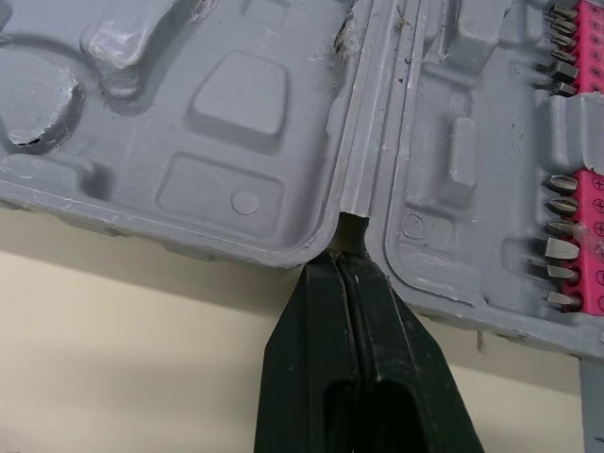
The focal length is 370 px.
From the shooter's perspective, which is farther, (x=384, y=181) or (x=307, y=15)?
(x=307, y=15)

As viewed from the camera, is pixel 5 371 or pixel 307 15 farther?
pixel 307 15

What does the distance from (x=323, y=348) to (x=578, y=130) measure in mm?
116

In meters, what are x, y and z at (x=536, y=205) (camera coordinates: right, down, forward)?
(0.075, -0.008, 0.120)

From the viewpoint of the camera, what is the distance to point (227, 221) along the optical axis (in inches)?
3.97

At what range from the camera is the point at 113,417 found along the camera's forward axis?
0.09 metres

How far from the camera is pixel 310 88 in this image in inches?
4.66

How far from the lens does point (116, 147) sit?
0.329ft

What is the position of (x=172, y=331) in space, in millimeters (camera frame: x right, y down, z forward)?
(-34, 27, 96)

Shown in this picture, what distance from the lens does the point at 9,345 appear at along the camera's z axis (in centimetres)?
8.8

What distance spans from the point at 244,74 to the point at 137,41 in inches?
1.22

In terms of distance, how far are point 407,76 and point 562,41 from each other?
2.93 inches

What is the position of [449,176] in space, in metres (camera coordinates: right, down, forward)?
(0.044, -0.016, 0.113)

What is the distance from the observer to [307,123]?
0.11m

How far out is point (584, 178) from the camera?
0.381 feet

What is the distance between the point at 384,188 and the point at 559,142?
69 millimetres

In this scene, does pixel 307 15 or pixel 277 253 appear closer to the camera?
pixel 277 253

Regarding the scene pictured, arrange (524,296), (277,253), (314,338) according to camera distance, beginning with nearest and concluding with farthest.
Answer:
(314,338)
(277,253)
(524,296)

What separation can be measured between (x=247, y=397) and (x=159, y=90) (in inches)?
3.52

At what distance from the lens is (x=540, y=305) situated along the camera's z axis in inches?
4.28

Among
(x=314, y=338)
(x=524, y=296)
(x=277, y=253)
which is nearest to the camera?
(x=314, y=338)

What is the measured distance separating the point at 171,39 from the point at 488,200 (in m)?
0.11

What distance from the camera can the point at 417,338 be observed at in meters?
0.07
